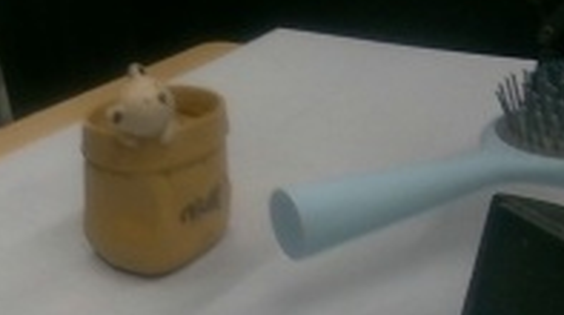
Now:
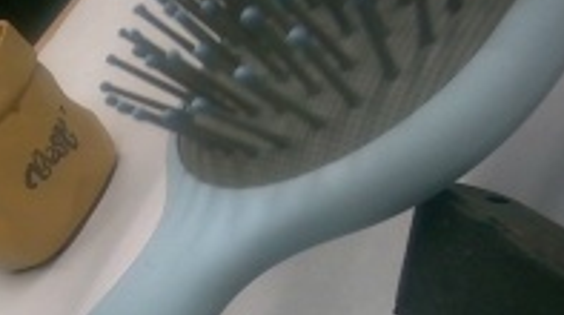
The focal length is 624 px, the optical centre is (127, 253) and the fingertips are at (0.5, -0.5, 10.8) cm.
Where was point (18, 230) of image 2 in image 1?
[151, 243]
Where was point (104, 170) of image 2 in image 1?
[218, 234]
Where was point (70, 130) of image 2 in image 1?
[220, 194]
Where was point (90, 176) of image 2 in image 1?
[213, 233]
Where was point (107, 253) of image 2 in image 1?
[210, 296]
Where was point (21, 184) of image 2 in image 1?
[177, 214]
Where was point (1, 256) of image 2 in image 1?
[122, 253]
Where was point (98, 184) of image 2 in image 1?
[211, 241]
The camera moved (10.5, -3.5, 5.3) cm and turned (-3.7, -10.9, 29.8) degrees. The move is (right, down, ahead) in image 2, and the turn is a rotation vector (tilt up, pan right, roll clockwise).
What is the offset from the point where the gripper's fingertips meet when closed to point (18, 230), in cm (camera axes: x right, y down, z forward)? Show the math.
In image 1: (151, 243)
Lens distortion: small
With the camera's turn undone = (151, 243) rotated by (3.7, 10.9, -29.8) degrees = (248, 162)
Shift in x = 248 - 18 = 230 px
Pixels from centre = 248 - 127 = 121 px
Depth = (focal length * move right - pixels from centre * move ahead) / shift = (624 * 10.5 - 121 * 5.3) / 230 = (6552 - 641.3) / 230 = 5910.7 / 230 = 25.7 cm
Right of the camera = (x - centre x) * depth / focal length = (18 - 127) * 25.7 / 624 = -4.5 cm
Down from the camera = (y - centre y) * depth / focal length = (230 - 253) * 25.7 / 624 = -0.9 cm
Offset = (right, down, depth) - fingertips = (-4.5, -0.9, 25.7) - (0.5, -0.5, 10.8) = (-5.0, -0.4, 14.9) cm
Is that point where the fingertips would close? no
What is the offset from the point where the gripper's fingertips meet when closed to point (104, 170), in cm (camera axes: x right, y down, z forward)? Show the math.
In image 1: (218, 234)
Lens distortion: small
With the camera's turn undone = (218, 234) rotated by (3.7, 10.9, -29.8) degrees = (306, 117)
Shift in x = 306 - 104 = 202 px
Pixels from centre = 306 - 127 = 179 px
Depth = (focal length * move right - pixels from centre * move ahead) / shift = (624 * 10.5 - 179 * 5.3) / 202 = (6552 - 948.7) / 202 = 5603.3 / 202 = 27.7 cm
Right of the camera = (x - centre x) * depth / focal length = (104 - 127) * 27.7 / 624 = -1.0 cm
Down from the camera = (y - centre y) * depth / focal length = (170 - 253) * 27.7 / 624 = -3.7 cm
Offset = (right, down, depth) - fingertips = (-1.0, -3.7, 27.7) - (0.5, -0.5, 10.8) = (-1.5, -3.2, 16.9) cm
Is that point where the fingertips would close? no
